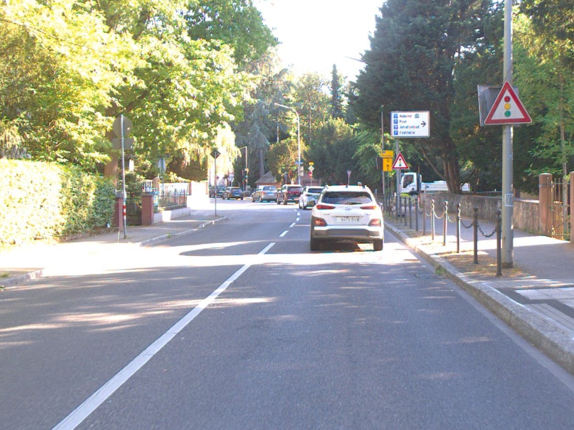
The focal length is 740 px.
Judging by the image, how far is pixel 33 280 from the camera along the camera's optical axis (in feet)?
44.2

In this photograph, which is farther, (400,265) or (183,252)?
(183,252)

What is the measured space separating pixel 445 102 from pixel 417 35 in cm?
428

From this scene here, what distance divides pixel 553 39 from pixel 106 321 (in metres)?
12.9

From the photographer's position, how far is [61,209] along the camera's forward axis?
20.5 metres

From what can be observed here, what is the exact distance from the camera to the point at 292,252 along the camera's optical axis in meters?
17.4

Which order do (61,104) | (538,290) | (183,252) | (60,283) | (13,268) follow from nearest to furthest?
(538,290) → (60,283) → (13,268) → (183,252) → (61,104)

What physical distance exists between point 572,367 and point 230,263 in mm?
9198

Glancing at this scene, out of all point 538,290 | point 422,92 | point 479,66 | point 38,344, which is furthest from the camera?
point 422,92

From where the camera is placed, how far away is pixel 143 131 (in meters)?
33.9

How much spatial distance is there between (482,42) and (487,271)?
33.5 m

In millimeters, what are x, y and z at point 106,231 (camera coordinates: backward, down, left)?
(-24651, 521, 5840)

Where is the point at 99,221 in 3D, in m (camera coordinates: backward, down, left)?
(-24.10, 0.18, 5.93)

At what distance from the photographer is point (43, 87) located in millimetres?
23106

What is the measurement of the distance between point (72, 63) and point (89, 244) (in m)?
7.81

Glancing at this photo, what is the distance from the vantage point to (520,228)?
70.8 ft

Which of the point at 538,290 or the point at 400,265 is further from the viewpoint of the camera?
the point at 400,265

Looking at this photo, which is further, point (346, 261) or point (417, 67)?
point (417, 67)

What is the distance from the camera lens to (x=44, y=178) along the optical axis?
1926cm

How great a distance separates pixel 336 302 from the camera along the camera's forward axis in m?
9.82

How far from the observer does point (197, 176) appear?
2399 inches

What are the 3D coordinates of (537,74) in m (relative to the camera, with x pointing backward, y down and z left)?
(-25.47, -4.77, -8.87)

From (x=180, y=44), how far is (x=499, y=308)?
26.2 m
